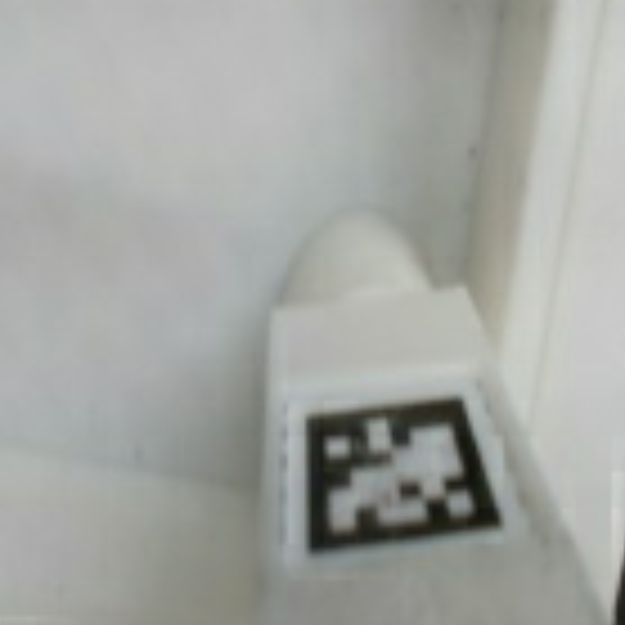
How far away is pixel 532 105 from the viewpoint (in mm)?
108

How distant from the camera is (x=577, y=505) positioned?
12.0 cm

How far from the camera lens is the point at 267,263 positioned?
137 mm

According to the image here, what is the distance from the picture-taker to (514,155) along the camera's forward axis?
0.113 metres

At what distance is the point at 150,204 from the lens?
0.134 meters

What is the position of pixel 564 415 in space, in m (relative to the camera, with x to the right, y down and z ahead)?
(0.042, 0.010, 0.116)

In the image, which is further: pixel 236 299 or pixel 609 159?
pixel 236 299

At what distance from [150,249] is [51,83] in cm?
2.3

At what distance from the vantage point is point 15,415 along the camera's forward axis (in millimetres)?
140

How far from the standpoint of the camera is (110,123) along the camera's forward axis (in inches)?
5.14

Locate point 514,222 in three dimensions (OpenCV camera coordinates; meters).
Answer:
(0.032, -0.008, 0.111)

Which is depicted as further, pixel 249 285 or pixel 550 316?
pixel 249 285

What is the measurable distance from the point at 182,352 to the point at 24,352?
0.094 ft

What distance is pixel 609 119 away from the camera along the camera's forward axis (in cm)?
10.7

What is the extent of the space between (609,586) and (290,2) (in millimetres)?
82

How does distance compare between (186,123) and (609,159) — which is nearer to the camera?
(609,159)

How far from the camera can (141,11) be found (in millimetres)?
127

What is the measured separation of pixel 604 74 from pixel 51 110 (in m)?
0.093

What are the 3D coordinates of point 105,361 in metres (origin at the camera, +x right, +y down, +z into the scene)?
(-0.039, 0.005, 0.139)

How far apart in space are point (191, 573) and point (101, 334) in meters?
0.031
